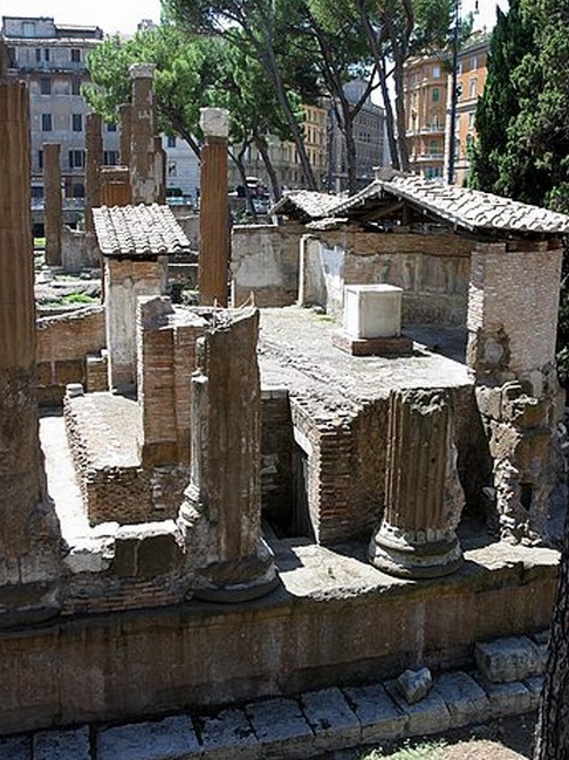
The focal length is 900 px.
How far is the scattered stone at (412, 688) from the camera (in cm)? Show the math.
Endpoints: (415, 668), (414, 704)
True size: about 27.2 cm
Size in the image = sqrt((415 - 414)^2 + (704 - 668)^2) = 36 px
Depth = focal length * true size / size in the image = 900 * 27.2 / 36 = 680.0 cm
